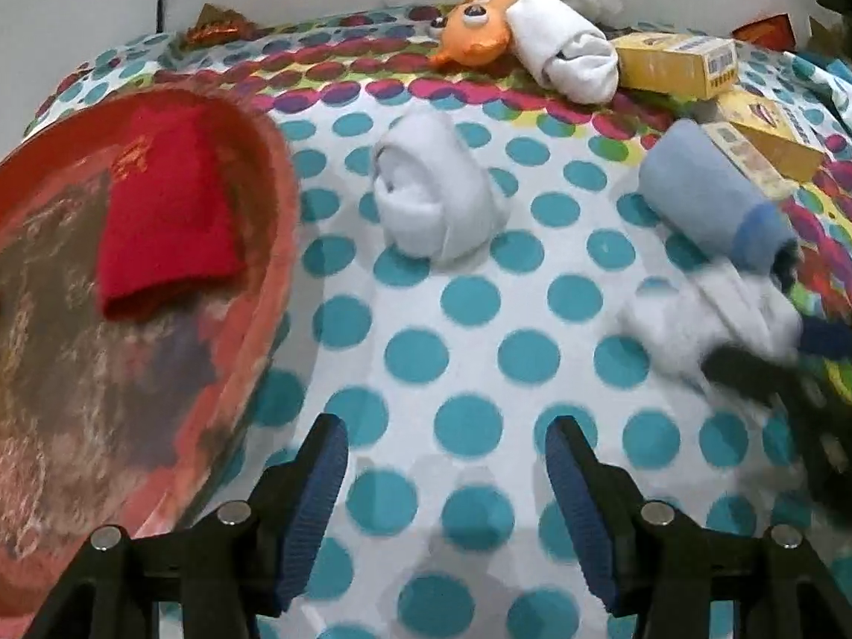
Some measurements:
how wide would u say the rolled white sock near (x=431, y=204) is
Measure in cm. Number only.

4.4

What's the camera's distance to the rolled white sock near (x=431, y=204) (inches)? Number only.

6.5

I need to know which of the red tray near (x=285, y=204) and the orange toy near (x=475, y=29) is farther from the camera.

orange toy

